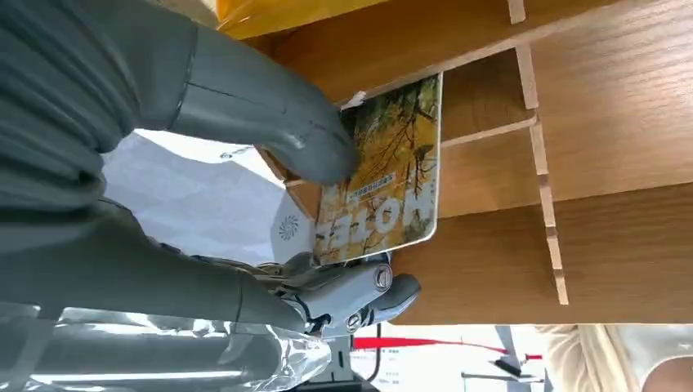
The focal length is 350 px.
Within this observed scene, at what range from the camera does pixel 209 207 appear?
245.9 cm

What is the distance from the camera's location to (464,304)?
214mm

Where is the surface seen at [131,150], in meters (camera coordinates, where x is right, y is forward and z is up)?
(-1.102, 1.792, 0.243)

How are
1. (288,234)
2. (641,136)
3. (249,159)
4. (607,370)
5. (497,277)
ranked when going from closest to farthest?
(641,136)
(497,277)
(249,159)
(607,370)
(288,234)

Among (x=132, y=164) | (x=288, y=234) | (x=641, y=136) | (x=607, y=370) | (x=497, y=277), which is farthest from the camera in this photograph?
(x=132, y=164)

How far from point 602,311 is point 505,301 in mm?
46

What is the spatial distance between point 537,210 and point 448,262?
0.204 feet

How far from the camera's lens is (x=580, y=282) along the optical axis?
0.185 meters

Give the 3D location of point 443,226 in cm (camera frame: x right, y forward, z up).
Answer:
(6.5, 24.0, -1.9)

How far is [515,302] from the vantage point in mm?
199

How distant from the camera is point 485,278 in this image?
8.38 inches

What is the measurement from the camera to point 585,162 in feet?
0.588

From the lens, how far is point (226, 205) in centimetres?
241.2

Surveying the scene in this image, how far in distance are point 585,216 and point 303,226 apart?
1043mm

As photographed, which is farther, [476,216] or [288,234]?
[288,234]

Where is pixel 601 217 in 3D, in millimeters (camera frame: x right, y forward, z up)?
(139, 191, -11)

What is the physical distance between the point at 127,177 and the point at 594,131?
2379mm

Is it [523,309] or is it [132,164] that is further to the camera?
[132,164]

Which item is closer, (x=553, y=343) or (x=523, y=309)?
(x=523, y=309)

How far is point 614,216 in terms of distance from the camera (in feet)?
0.617

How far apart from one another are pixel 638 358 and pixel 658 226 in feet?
2.079

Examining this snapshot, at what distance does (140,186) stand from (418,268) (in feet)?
7.740

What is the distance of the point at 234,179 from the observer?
204.6 cm
